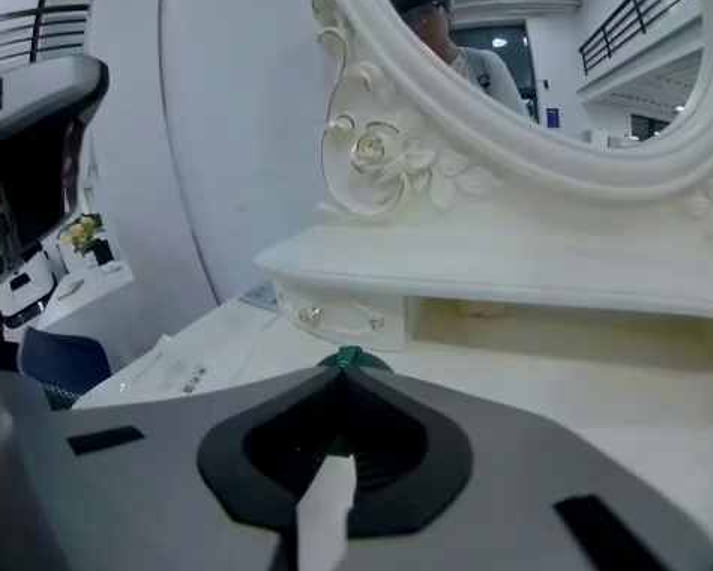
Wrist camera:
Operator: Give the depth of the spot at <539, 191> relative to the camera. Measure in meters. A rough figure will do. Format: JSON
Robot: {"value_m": 0.18}
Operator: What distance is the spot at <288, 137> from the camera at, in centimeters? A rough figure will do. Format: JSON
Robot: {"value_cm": 31}
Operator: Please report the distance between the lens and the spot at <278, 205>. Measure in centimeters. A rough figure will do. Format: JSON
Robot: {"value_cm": 40}
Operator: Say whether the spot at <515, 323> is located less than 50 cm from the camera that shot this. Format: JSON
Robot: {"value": true}
